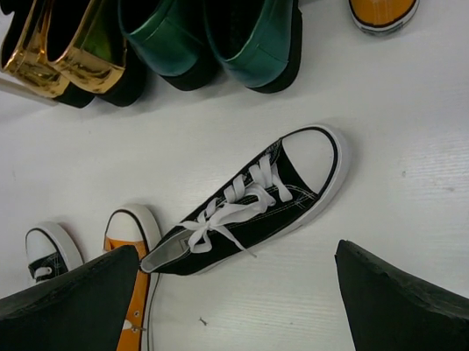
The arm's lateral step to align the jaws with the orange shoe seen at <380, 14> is 128 millimeters to the right.
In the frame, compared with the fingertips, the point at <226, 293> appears lower.
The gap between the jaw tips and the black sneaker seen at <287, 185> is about 207 millimeters.
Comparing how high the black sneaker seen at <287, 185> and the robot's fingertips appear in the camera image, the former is higher.
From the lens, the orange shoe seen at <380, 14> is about 316 millimeters away.
